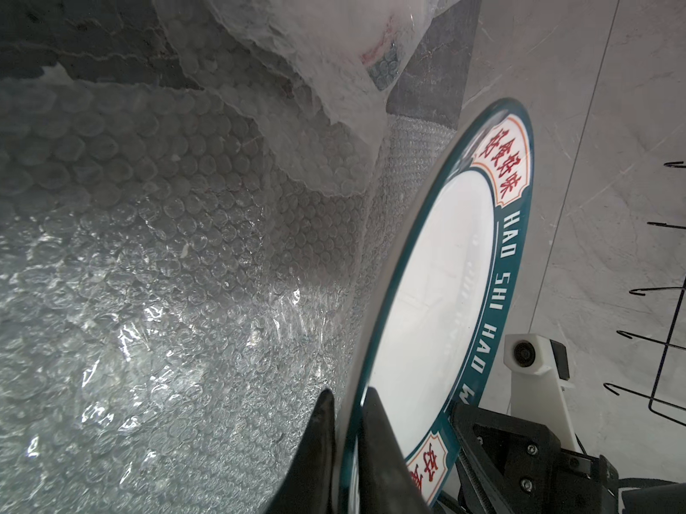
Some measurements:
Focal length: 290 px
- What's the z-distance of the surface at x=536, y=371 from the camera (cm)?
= 23.2
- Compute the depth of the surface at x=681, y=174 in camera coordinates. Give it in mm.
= 400
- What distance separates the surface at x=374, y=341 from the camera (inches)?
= 3.0
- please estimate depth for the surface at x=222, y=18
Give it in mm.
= 136
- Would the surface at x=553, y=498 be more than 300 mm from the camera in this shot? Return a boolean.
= false
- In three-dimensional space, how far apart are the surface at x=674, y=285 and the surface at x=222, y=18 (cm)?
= 63.2
